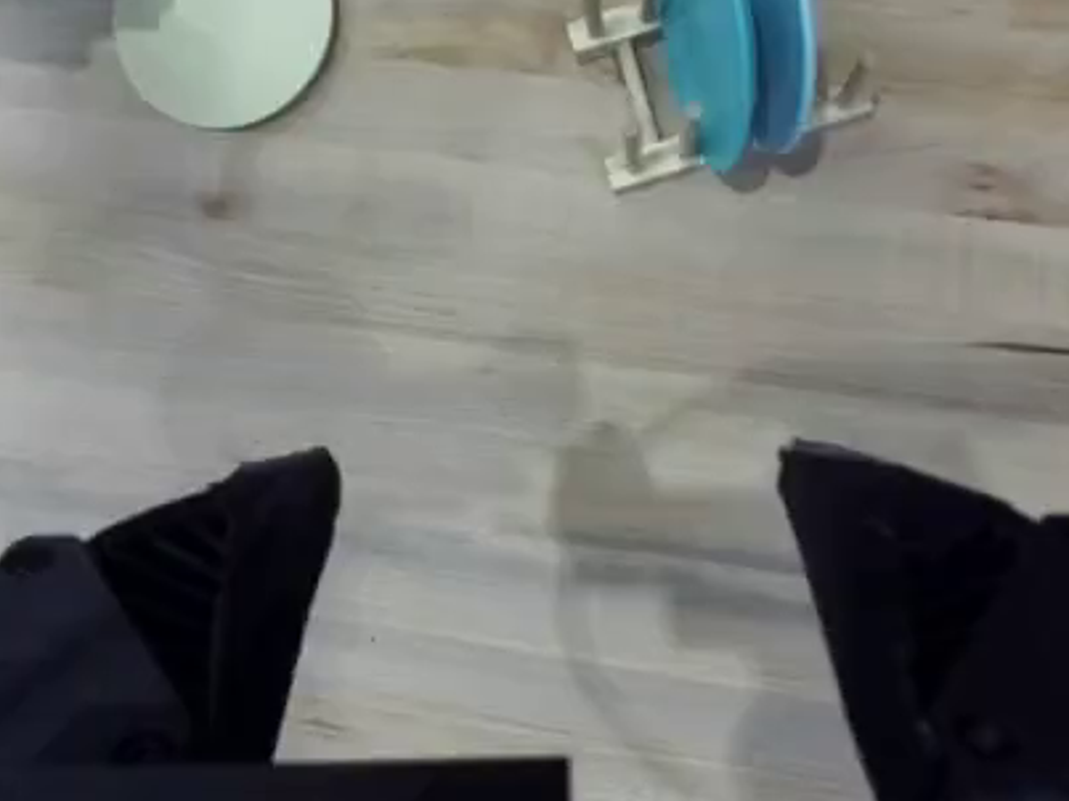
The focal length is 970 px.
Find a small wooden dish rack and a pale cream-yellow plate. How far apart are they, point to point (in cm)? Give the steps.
Small wooden dish rack: pixel (635, 96), depth ≈ 46.6 cm
Pale cream-yellow plate: pixel (226, 25), depth ≈ 49.2 cm
Gap across the image ≈ 21.0 cm
Depth gap = 49.2 − 46.6 = 2.6 cm
Distance = √(gap across the image² + depth gap²) = √(21.0² + 2.6²) = 21.2 cm
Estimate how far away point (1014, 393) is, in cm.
45.5
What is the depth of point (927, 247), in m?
0.46
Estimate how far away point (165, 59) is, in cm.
49.4
